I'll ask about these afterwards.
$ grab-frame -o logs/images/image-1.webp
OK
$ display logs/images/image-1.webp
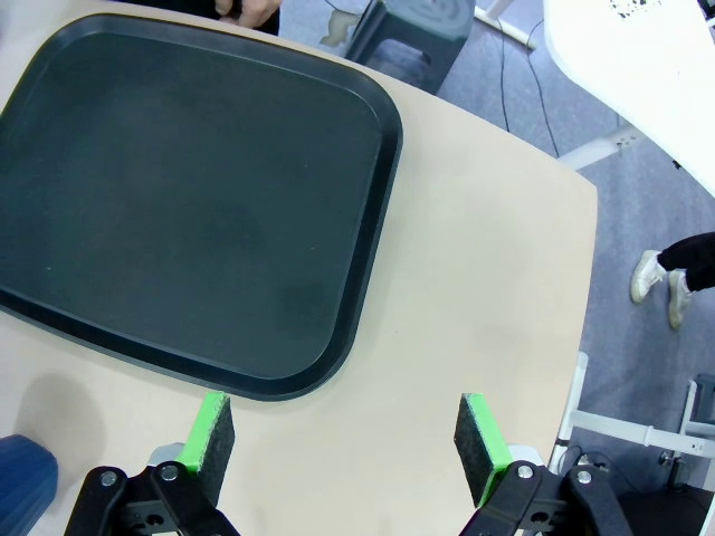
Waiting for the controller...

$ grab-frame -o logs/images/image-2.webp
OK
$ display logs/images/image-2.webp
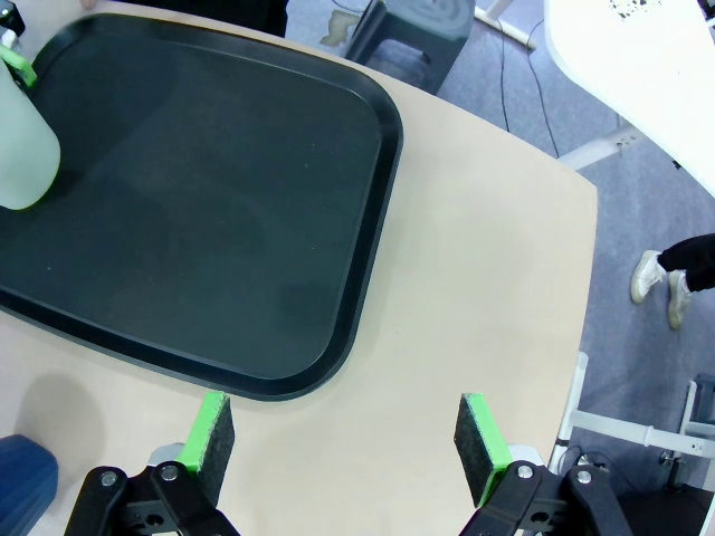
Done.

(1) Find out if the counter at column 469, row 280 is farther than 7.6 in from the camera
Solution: Yes
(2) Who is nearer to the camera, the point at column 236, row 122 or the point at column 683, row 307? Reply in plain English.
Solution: The point at column 236, row 122 and the point at column 683, row 307 differ in depth, and the closer of them is the point at column 236, row 122.
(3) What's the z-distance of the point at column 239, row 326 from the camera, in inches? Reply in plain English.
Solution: The point at column 239, row 326 appears at a camera distance of 10.8 in.
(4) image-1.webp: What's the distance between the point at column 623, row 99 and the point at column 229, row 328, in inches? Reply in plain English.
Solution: Measured in 3D, the distance from the point at column 623, row 99 to the point at column 229, row 328 is 21.2 in.
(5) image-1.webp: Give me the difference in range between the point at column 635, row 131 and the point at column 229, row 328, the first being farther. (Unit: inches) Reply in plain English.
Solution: From the viewpoint, the point at column 635, row 131 is farther than the point at column 229, row 328 by approximately 11.7 in.
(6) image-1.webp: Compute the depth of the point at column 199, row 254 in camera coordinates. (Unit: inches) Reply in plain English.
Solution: The camera sees the point at column 199, row 254 at a depth of 10.7 in.
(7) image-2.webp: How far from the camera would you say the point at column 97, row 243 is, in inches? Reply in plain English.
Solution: The camera depth at the point at column 97, row 243 is 9.9 in.
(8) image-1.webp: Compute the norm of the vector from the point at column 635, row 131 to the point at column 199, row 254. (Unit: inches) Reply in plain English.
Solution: The straight-line distance between the point at column 635, row 131 and the point at column 199, row 254 is 28.5 in.
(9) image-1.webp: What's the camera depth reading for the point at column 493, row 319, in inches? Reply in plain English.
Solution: Looking through the camera, the point at column 493, row 319 is about 13.0 in away.
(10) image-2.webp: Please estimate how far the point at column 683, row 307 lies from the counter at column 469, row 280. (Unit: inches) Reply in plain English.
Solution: Between the point at column 683, row 307 and the counter at column 469, row 280, the distance is 74.7 in.
